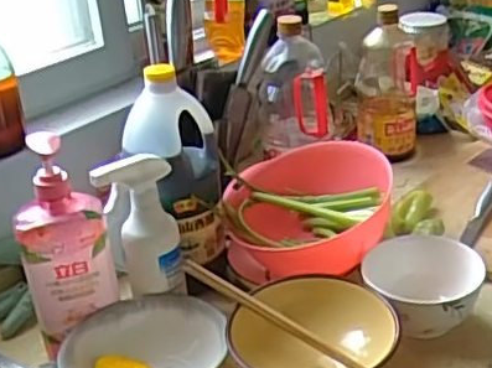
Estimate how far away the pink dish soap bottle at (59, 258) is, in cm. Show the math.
Edges: (34, 132), (82, 319)
True size ≈ 20.8 cm
Size in pixels = √((82 - 34)² + (319 - 132)²) = 193 px
Focal length ≈ 740 px
Distance = focal length × true size / size in pixels = 740 × 20.8 / 193 = 79.8 cm
